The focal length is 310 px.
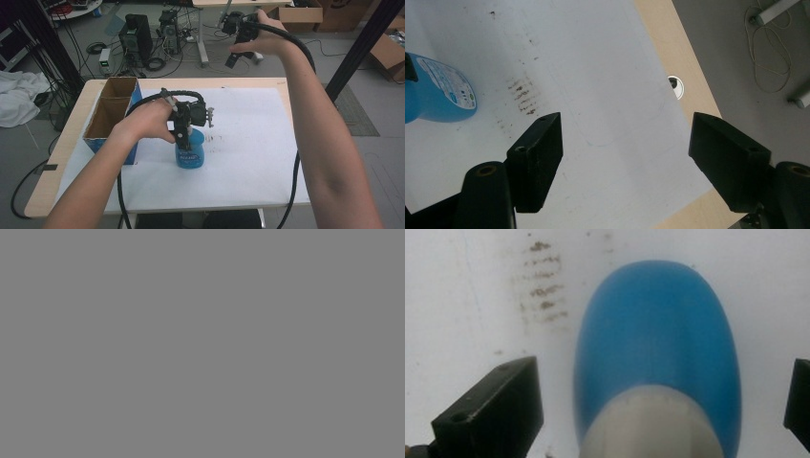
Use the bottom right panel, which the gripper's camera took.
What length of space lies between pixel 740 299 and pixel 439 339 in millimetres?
254

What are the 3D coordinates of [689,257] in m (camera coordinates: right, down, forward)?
(0.062, -0.065, 0.234)

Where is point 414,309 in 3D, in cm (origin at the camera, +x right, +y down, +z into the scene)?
(-16.6, -2.8, 28.3)

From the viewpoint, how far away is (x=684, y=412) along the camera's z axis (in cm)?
6.5

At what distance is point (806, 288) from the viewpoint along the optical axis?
0.22 metres

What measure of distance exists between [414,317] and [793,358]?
318 mm

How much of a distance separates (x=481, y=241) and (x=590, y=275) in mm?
92

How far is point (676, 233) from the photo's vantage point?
0.766 feet

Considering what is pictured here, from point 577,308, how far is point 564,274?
2.8 centimetres

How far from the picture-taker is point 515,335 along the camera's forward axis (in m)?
0.27

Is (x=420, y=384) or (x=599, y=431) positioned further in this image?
(x=420, y=384)

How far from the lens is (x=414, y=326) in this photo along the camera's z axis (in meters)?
0.29

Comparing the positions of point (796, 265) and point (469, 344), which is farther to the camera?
point (469, 344)

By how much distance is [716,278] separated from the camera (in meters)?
0.23

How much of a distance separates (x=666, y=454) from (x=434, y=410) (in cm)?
29.6

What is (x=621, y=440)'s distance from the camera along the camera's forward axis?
0.06 m

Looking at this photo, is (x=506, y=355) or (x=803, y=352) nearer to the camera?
(x=803, y=352)

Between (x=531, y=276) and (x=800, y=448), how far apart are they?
26.2 centimetres

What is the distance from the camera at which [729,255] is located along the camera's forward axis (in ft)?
0.75

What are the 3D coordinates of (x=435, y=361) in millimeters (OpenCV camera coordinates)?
(-152, 16, 288)

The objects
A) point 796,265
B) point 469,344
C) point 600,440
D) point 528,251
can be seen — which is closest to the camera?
point 600,440

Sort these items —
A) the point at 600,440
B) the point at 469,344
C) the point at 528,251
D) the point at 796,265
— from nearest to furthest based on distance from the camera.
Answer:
the point at 600,440 → the point at 796,265 → the point at 528,251 → the point at 469,344

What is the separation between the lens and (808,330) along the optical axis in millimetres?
225
